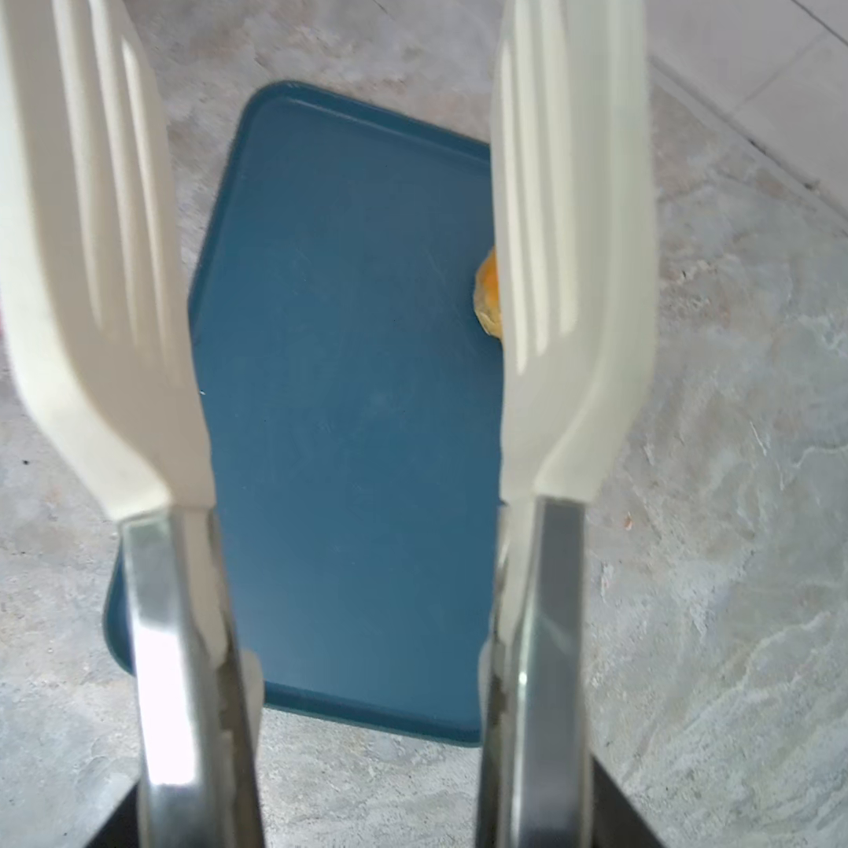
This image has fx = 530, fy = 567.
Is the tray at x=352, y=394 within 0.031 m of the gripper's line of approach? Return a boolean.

False

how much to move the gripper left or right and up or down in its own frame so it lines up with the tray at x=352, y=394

Left by 2 mm, then down by 62 mm

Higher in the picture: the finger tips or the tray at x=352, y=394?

The tray at x=352, y=394

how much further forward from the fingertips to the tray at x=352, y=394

Approximately 260 mm

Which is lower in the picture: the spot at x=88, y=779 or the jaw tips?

The spot at x=88, y=779

